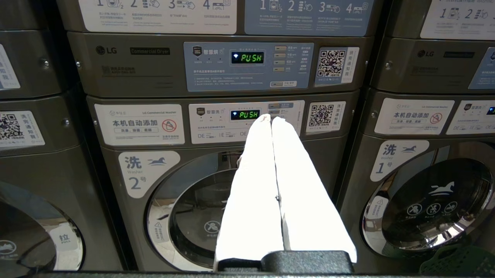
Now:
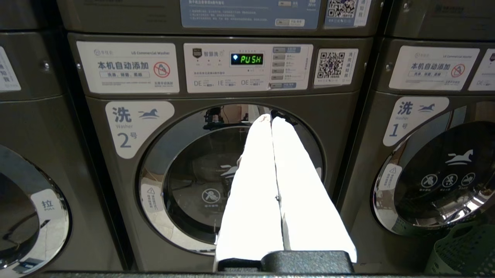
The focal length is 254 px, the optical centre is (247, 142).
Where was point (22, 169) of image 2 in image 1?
[42, 208]
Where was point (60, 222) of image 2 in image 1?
[75, 252]
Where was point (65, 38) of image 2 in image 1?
[84, 100]
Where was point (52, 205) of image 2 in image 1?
[69, 238]
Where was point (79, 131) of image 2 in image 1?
[93, 174]
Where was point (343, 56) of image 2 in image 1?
[332, 107]
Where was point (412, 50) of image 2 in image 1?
[394, 102]
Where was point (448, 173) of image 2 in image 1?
[431, 202]
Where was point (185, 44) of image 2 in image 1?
[190, 105]
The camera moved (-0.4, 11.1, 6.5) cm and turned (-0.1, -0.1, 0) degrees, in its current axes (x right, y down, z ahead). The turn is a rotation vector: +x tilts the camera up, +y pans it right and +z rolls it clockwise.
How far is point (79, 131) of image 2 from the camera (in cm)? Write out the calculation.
In image 1: (93, 174)
Lens distortion: small
Without the rotation = (93, 174) rotated by (0.1, 0.1, 0) degrees = (94, 174)
Shift in y = 174 - 131 = 43 px
Pixels from centre = 174 - 142 = 32 px
Depth = (focal length * move down - pixels from centre * move ahead) / shift = (254 * 11.1 - 32 * 6.5) / 43 = (2819.4 - 208) / 43 = 2611.4 / 43 = 60.7 cm
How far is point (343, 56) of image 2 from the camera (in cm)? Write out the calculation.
In image 1: (332, 107)
Lens distortion: small
Without the rotation = (332, 107) rotated by (0.1, 0.1, 0) degrees = (333, 107)
Shift in y = 107 - 56 = 51 px
Pixels from centre = 107 - 142 = -35 px
Depth = (focal length * move down - pixels from centre * move ahead) / shift = (254 * 11.1 - (-35) * 6.5) / 51 = (2819.4 - (-227.5)) / 51 = 3046.9 / 51 = 59.7 cm
